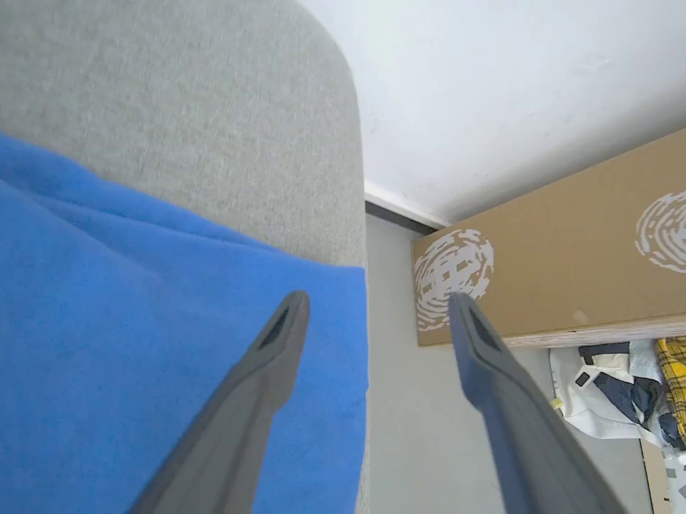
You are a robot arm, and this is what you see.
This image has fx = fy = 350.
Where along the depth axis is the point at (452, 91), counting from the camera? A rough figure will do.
about 44 cm
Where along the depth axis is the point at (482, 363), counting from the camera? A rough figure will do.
about 7 cm
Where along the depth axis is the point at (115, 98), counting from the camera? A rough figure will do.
about 17 cm
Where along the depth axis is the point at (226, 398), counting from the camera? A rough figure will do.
about 7 cm
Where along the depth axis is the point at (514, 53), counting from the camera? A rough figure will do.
about 38 cm
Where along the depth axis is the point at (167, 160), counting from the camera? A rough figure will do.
about 18 cm
